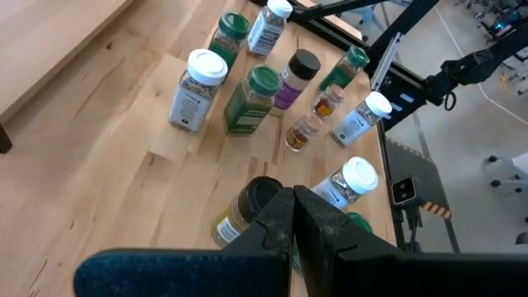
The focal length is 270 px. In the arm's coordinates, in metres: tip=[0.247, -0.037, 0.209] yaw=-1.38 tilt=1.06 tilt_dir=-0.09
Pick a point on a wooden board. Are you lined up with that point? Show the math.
Wooden board: pixel (48, 29)
Spot straight below the gripper: (180, 287)
Error right in the image ≈ -0.208 m
Error up in the image ≈ 0.241 m
Image right, in the arm's axes = (cos(yaw), sin(yaw)) = (cos(-1.38), sin(-1.38)) = (0.190, -0.982)
Image up, in the arm's axes = (-sin(yaw), cos(yaw)) = (0.982, 0.190)
Move = error right × image right + error up × image up = -0.208 × (0.190, -0.982) + 0.241 × (0.982, 0.190) = (0.197, 0.250) m
Target = tip + move = (0.247, -0.037) + (0.197, 0.250) = (0.444, 0.213) m
Length of the move = √(0.197² + 0.250²) = 0.318 m
Lined up (within 0.02 m)? 0.318 ≥ 0.02, so no
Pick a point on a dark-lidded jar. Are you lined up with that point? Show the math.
Dark-lidded jar: pixel (250, 104)
Spot straight below the gripper: (180, 287)
Error right in the image ≈ 0.033 m
Error up in the image ≈ 0.202 m
Image right, in the arm's axes = (cos(yaw), sin(yaw)) = (cos(-1.38), sin(-1.38)) = (0.190, -0.982)
Image up, in the arm's axes = (-sin(yaw), cos(yaw)) = (0.982, 0.190)
Move = error right × image right + error up × image up = 0.033 × (0.190, -0.982) + 0.202 × (0.982, 0.190) = (0.205, 0.006) m
Target = tip + move = (0.247, -0.037) + (0.205, 0.006) = (0.452, -0.031) m
Length of the move = √(0.205² + 0.006²) = 0.205 m
Lined up (within 0.02 m)? 0.205 ≥ 0.02, so no
